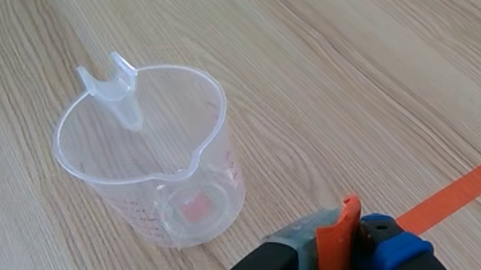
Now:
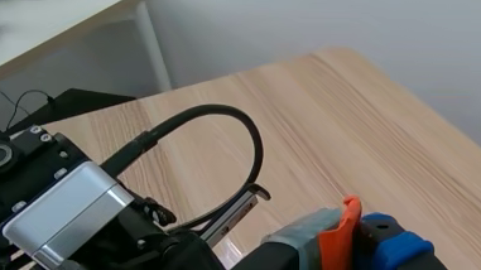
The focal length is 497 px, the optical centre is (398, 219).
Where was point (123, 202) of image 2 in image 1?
moved
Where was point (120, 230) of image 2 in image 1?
out of view
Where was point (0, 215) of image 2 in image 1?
out of view
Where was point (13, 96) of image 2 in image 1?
out of view
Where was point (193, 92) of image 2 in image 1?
out of view
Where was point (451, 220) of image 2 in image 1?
[438, 31]
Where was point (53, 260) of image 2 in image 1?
out of view
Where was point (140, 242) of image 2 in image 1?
moved
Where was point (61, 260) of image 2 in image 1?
out of view
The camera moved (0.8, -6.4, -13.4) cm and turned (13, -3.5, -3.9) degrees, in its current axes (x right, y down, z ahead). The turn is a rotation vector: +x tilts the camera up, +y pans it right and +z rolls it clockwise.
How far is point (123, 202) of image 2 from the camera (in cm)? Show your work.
In image 1: it moved, so can't triangulate
Depth ≈ 20.1 cm
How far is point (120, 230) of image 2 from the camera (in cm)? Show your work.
In image 1: out of view, so can't triangulate
Depth ≈ 25.2 cm
